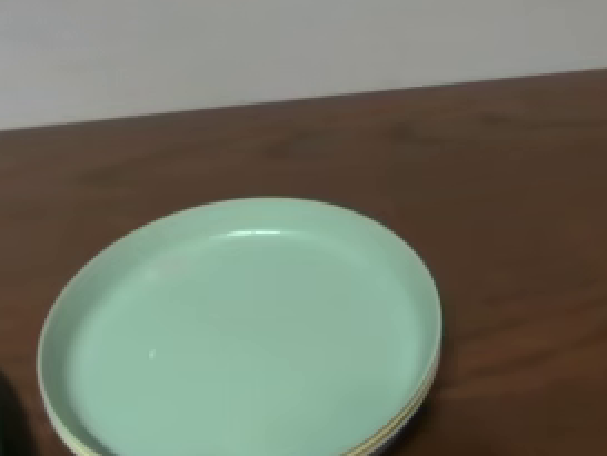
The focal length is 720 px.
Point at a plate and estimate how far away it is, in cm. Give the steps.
Location: (239, 345)
Opposite edges: (38, 352), (436, 352)
Apparent size = 436 - 38 = 398 px
Actual size ≈ 17.7 cm
Depth = focal length * actual size / apparent size = 720 * 17.7 / 398 = 32.0 cm
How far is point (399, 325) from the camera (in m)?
0.333
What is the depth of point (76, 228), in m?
0.465
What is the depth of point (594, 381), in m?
0.314
